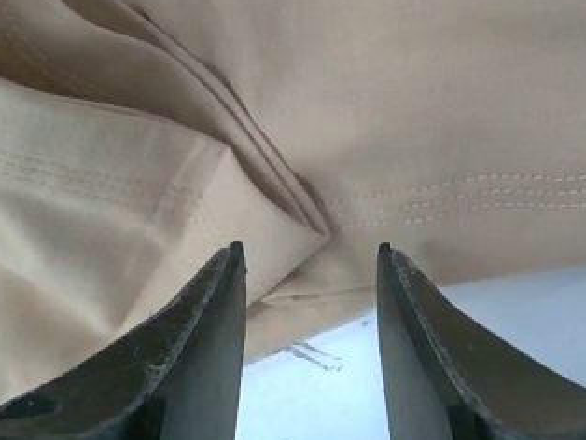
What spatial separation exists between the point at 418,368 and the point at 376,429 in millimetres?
106

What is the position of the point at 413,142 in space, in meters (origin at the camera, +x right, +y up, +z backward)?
(0.025, 0.016, -0.153)

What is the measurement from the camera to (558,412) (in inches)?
2.81

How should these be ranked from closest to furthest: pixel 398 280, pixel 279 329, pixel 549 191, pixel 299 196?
pixel 398 280 → pixel 549 191 → pixel 299 196 → pixel 279 329

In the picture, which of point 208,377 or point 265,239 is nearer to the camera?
point 208,377

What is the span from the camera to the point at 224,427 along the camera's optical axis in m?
0.120

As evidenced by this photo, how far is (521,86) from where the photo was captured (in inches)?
5.63

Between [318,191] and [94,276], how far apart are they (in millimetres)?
62

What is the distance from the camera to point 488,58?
5.67 inches

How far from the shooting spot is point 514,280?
0.169 m

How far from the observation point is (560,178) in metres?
0.145

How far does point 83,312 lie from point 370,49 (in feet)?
0.339

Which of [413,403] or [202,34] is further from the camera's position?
[202,34]

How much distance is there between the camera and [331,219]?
0.546 ft

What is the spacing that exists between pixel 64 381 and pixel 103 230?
0.094m

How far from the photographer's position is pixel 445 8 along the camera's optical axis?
0.475ft

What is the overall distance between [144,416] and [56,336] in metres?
0.146

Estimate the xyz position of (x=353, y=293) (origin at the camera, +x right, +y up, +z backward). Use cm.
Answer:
(1.5, -1.8, -17.9)

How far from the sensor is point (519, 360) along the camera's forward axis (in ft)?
0.299

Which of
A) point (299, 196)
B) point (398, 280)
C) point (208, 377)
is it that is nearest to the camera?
point (208, 377)

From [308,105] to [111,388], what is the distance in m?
0.091

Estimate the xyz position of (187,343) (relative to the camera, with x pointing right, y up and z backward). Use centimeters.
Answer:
(-1.4, -1.6, -9.8)

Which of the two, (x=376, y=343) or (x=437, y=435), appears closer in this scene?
(x=437, y=435)
